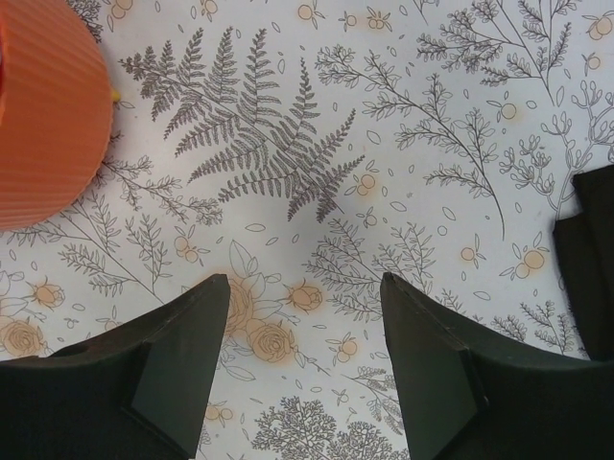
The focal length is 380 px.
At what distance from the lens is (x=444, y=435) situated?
0.269 feet

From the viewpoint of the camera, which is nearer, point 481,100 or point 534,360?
point 534,360

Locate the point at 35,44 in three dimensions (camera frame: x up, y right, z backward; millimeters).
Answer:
(76, -109, -149)

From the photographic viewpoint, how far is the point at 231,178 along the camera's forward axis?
0.235 m

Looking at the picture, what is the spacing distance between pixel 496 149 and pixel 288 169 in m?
0.127

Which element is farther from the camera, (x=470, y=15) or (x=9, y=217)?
(x=470, y=15)

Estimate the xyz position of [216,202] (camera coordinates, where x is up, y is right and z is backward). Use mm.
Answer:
(20, -57, -238)

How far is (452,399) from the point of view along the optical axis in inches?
3.05

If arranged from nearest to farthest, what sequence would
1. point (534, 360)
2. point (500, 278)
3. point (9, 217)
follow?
point (534, 360)
point (9, 217)
point (500, 278)

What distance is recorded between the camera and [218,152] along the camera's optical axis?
0.233 metres

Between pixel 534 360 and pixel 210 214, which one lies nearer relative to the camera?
pixel 534 360

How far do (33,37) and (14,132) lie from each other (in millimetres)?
39

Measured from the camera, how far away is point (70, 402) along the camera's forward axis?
53mm

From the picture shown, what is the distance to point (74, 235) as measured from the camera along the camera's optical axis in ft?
0.798

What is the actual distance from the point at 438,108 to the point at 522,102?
0.163 feet

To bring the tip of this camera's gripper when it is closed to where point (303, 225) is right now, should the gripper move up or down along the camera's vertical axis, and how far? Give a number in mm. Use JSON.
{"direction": "up", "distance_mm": 24}

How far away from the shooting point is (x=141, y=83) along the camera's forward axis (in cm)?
22.8

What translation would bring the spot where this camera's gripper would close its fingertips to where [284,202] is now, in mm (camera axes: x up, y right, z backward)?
(39, -13, -87)

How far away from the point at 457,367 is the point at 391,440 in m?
0.218

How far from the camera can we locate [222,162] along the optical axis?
0.767ft

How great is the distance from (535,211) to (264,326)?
18.7cm

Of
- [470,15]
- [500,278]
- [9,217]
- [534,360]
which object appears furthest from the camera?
[500,278]

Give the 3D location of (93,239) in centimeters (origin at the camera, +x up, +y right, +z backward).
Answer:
(-0.3, -13.9, -24.3)

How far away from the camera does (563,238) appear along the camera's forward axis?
229 mm

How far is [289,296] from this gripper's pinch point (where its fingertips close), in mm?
99

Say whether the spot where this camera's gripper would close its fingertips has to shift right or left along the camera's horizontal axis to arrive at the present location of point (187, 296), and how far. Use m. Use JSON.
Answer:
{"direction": "left", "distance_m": 0.035}

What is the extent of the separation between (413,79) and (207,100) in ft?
0.407
